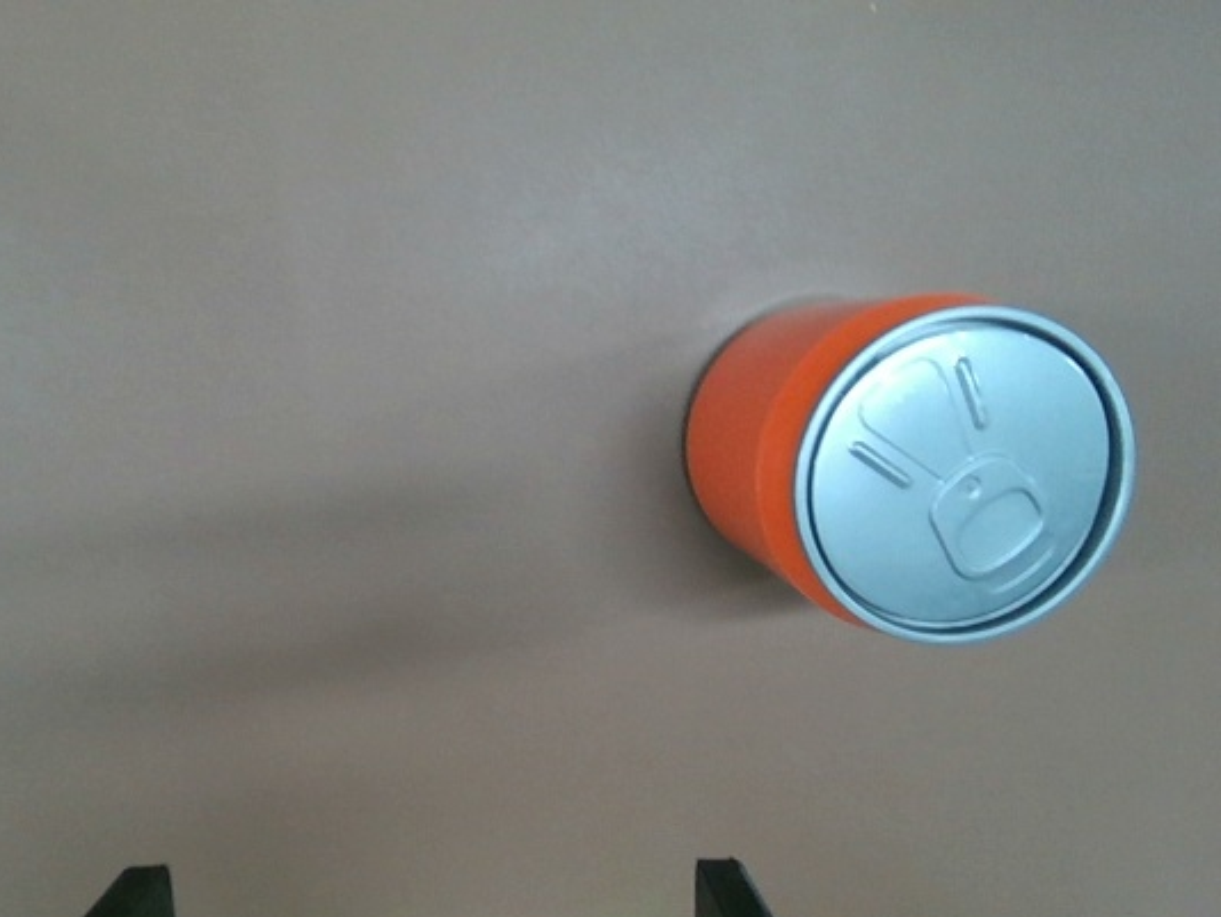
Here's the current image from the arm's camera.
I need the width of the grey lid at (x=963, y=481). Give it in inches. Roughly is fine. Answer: 6 inches.
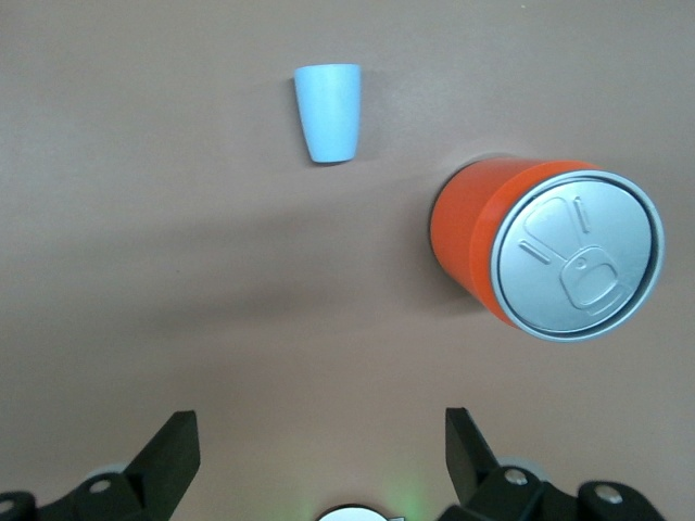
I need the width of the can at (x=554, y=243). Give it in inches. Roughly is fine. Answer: 6 inches.
